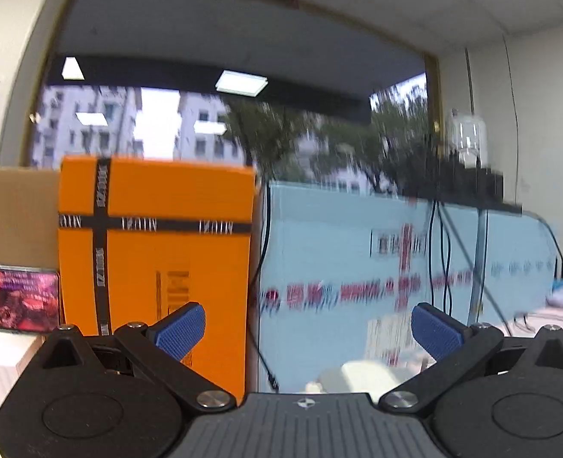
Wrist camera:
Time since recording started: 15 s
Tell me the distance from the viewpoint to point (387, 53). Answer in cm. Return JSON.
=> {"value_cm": 286.6}
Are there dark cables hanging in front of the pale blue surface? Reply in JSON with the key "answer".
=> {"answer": "yes"}
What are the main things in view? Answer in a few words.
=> Orange box, pale blue panels, cables, window, black gripper
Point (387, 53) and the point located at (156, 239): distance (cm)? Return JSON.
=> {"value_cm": 337.6}
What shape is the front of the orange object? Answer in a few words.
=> Roughly rectangular
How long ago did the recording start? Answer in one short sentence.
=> The recording started 15 seconds ago.
